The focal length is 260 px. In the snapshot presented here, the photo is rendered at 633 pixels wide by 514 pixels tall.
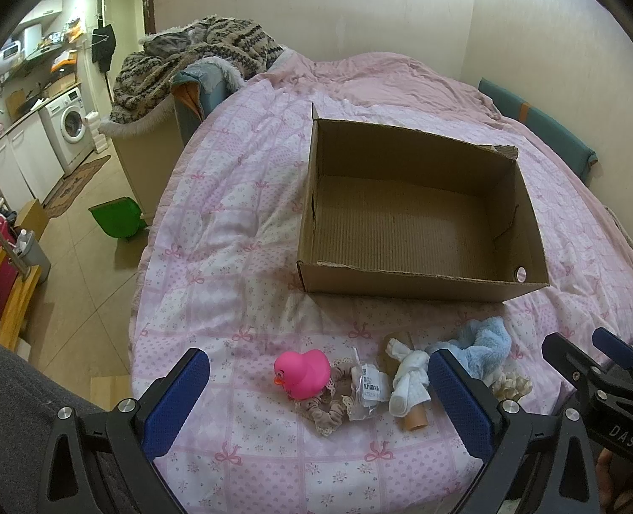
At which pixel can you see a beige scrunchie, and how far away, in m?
[322,411], 0.195 m

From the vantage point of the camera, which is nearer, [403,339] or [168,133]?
[403,339]

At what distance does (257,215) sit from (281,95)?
624mm

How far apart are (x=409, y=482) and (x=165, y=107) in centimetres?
88.4

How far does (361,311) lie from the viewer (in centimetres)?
28.2

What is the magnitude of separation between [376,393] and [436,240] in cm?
22.5

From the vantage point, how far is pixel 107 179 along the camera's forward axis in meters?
1.436

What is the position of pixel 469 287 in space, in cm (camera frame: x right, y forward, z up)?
(15.5, 23.0, -2.9)

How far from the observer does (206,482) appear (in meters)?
0.144

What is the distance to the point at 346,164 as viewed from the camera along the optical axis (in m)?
0.345

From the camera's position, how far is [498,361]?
0.180 meters

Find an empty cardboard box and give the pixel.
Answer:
(528, 235)

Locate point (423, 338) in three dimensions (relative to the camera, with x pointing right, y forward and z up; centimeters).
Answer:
(11.9, 26.1, -8.9)

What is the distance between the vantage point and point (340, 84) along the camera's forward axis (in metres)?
1.074

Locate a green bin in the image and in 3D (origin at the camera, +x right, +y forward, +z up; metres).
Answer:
(116,218), at (-0.862, 0.876, 0.182)

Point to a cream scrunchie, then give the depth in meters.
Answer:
(512, 383), 0.177 meters

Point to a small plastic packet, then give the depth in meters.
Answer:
(367, 387), 0.195 meters

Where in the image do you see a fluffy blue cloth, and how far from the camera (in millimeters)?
[484,347], 188 millimeters

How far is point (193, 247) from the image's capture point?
33.9cm

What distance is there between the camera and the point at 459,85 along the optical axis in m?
1.096

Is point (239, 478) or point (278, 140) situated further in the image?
point (278, 140)

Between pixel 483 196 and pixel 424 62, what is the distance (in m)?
1.677

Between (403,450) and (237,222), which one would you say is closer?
(403,450)
